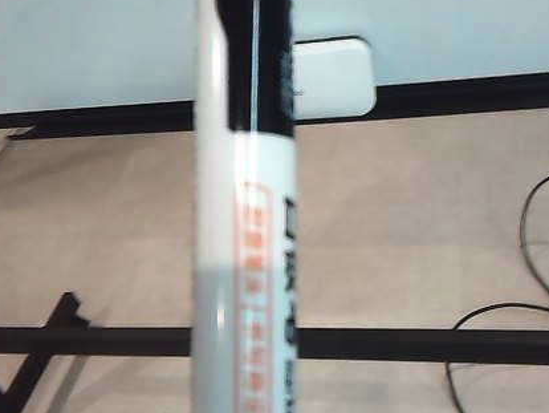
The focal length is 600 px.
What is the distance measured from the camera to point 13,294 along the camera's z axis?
146.9 cm

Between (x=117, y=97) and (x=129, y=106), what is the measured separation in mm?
13

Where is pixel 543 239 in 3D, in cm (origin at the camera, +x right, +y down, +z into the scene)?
(53.7, 6.6, 117.9)

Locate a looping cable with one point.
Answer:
(524, 231)

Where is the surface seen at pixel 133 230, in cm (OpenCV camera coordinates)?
(-35.3, 6.0, 153.8)

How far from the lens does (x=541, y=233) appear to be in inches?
46.91

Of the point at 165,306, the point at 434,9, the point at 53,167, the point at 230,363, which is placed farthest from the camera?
the point at 53,167

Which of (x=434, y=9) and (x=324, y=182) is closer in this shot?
(x=434, y=9)

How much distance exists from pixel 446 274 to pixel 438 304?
77 mm

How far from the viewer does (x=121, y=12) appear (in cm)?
48.5

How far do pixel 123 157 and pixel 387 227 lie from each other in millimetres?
866

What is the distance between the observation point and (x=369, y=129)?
159.6cm

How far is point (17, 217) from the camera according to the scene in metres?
1.705

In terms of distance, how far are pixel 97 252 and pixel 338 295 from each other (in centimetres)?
63.6

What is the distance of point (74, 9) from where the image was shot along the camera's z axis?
0.495 meters

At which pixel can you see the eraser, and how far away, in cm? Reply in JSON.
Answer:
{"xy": [333, 80], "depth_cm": 44.7}

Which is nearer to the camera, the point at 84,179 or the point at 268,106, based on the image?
the point at 268,106

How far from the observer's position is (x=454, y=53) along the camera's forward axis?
0.445 m

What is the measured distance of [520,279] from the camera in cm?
112.5
